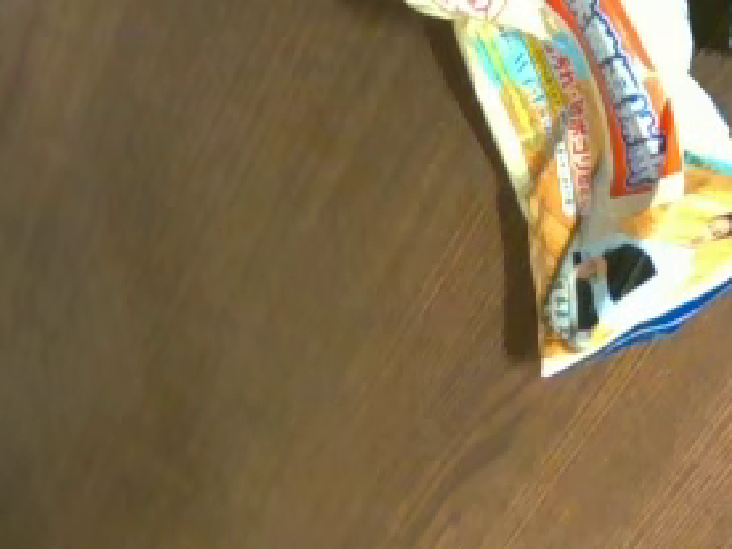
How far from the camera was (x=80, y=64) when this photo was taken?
466 mm

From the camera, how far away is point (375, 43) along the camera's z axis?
40.5cm

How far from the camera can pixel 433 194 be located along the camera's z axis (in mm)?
399

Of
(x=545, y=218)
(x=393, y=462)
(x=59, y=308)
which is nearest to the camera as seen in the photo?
(x=545, y=218)

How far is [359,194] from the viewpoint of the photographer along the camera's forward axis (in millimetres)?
413

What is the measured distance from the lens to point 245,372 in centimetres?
44.2

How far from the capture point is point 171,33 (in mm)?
445

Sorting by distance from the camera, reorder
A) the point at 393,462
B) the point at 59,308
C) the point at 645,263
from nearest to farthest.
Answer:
the point at 645,263, the point at 393,462, the point at 59,308

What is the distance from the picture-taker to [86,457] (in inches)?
19.02

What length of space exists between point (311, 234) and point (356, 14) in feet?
0.341

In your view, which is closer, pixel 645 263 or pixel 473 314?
pixel 645 263

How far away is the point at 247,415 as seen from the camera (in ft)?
1.455

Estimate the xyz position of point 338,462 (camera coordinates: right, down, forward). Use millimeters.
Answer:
(-13, 94, 427)

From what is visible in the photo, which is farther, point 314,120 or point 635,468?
point 314,120

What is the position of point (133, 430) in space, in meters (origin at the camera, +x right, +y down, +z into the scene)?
(-0.123, 0.085, 0.470)

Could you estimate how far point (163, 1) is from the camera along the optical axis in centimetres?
44.5

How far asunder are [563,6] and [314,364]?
208 millimetres

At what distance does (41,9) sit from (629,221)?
0.336 m

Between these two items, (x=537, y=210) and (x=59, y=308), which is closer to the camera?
(x=537, y=210)

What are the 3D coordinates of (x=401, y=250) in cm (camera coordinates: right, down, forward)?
(1.8, -1.1, 40.7)

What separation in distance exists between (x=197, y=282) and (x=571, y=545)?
226mm

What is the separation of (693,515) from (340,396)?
0.175 m

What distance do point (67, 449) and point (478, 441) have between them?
0.235 metres
